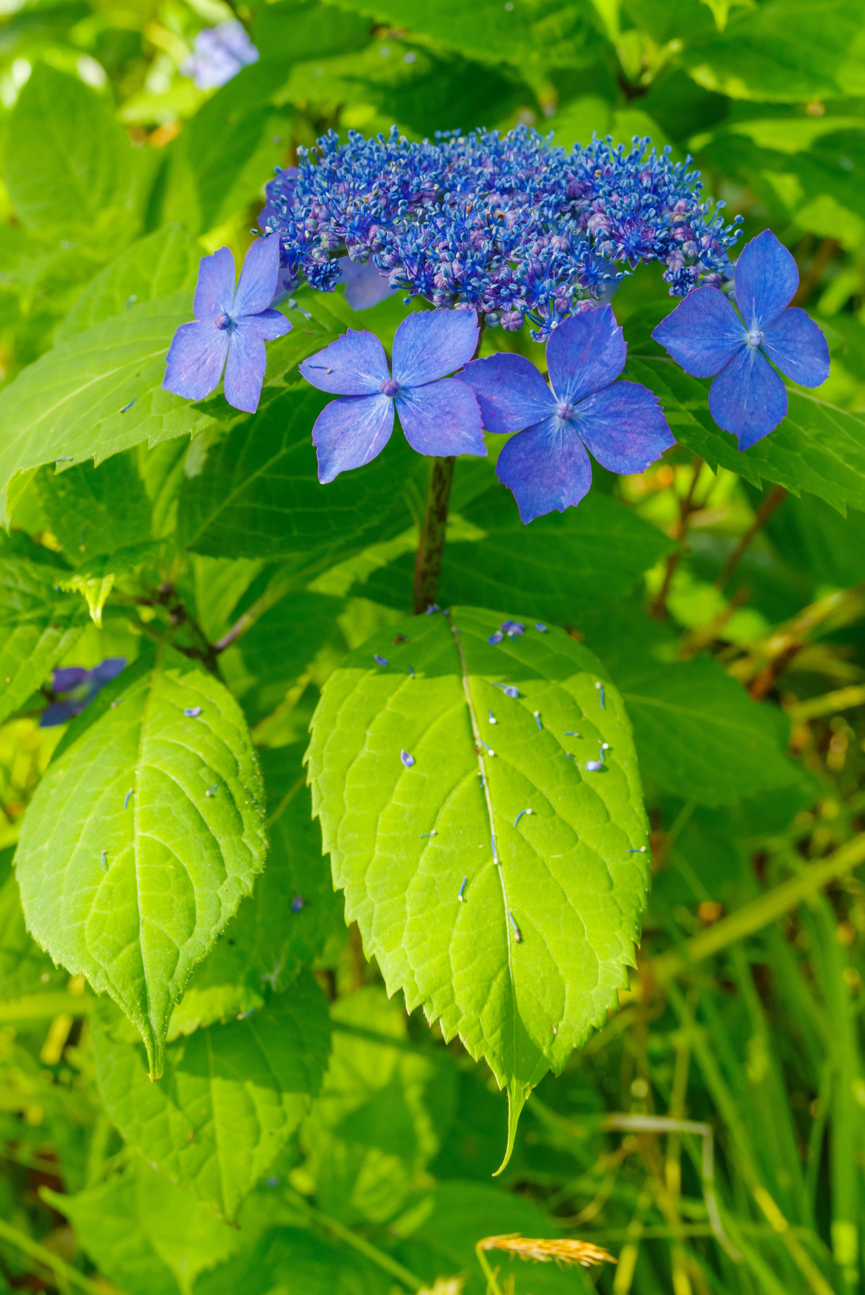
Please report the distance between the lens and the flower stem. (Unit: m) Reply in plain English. The depth is 0.278 m.
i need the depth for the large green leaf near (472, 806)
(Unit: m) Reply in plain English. Maybe 0.232 m.
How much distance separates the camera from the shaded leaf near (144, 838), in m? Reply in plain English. Maybe 0.236 m.
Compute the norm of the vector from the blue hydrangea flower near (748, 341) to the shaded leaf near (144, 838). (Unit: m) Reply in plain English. Roughly 0.138 m.
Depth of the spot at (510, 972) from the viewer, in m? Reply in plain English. The spot at (510, 972) sits about 0.219 m away.
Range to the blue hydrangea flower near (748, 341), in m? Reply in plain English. Roughly 0.222 m from the viewpoint.
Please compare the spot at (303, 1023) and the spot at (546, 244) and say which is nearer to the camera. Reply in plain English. The spot at (546, 244), it seems.
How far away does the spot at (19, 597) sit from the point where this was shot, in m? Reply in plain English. Looks like 0.270 m.
